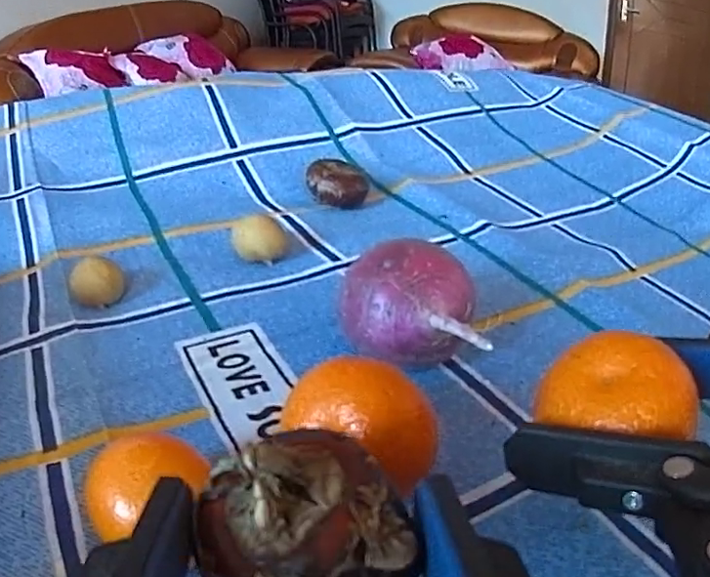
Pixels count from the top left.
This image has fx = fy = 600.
**Question:** Camera-to-spot at (54, 276) range? Tell me briefly.
**Answer:** 0.29 m, roughly.

**Question:** The spot at (242, 318) is how far from the camera? Tell me briefly.
**Answer:** Looks like 0.26 m.

**Question:** What's the depth of the spot at (691, 145) in this frame? Tell me briefly.
**Answer:** Estimated at 0.44 m.

**Question:** Estimate the distance between the camera and the spot at (482, 67). Answer in a sentence.
**Answer:** I'd say 3.25 m.

